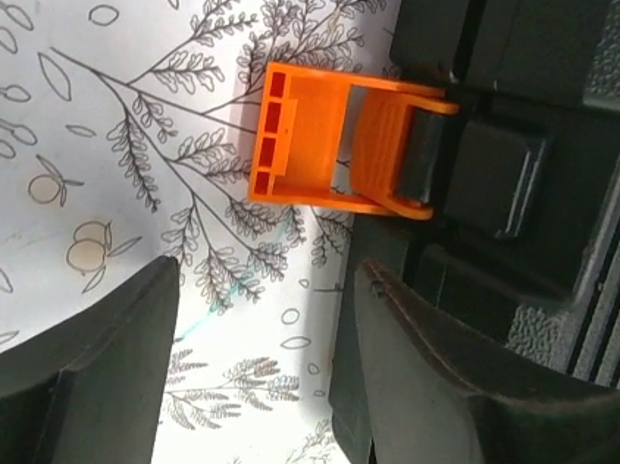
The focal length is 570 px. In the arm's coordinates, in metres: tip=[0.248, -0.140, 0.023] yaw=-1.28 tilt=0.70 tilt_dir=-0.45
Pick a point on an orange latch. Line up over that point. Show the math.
Orange latch: pixel (341, 146)
Going straight down, the gripper lands at: (238, 246)
Offset right in the image: about 0.034 m
Offset up in the image: about 0.025 m
Image right, in the arm's axes = (cos(yaw), sin(yaw)) = (cos(-1.28), sin(-1.28)) = (0.287, -0.958)
Image up, in the arm's axes = (-sin(yaw), cos(yaw)) = (0.958, 0.287)
Move = offset right * image right + offset up * image up = 0.034 * (0.287, -0.958) + 0.025 * (0.958, 0.287) = (0.034, -0.025) m
Goal = tip + move = (0.248, -0.140) + (0.034, -0.025) = (0.282, -0.165) m
Distance to move = sqrt(0.034^2 + (-0.025)^2) = 0.042 m
Lined up before the move (within 0.02 m)? 0.042 >= 0.02, so no
